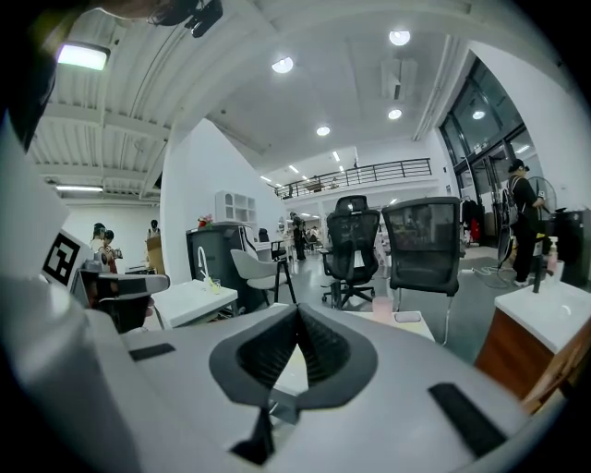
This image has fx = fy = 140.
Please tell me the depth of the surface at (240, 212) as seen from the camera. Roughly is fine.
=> Estimated at 298 centimeters.
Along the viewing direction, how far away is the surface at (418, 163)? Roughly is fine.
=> 432 centimeters, roughly.
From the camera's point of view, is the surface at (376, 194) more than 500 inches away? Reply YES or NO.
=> NO
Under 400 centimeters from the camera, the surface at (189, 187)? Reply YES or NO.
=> YES
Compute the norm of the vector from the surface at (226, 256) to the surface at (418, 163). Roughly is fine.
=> Approximately 721 centimeters.
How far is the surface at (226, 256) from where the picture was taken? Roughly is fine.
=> Looks like 130 centimeters.
